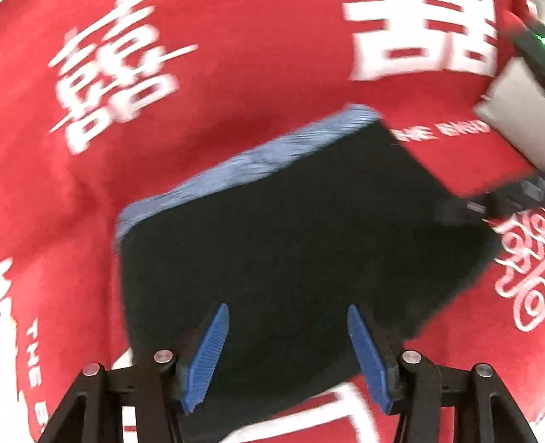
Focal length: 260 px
Tell me the distance between the pants near (286, 246) and the red blanket near (223, 37). Measure in cm.
Answer:
22.4 cm.
Tell me the distance between the spot at pixel (169, 374) and the spot at pixel (215, 287). Measure in cm.
Answer:
15.0 cm.
Tell me the distance between the spot at pixel (190, 167) and the spot at pixel (357, 318). Measure in cm.
Answer:
30.5 cm.
Tell me the distance between the spot at pixel (465, 121) and the spot at pixel (351, 88). Measure in cm.
Answer:
22.5 cm.
What depth would a depth sensor at the camera report for the spot at pixel (465, 121)? Measure in cm.
Answer:
32.9 cm.
Is it the case that the red blanket near (223, 37) lies farther from the camera than the spot at pixel (351, 88)?
Answer:
No.
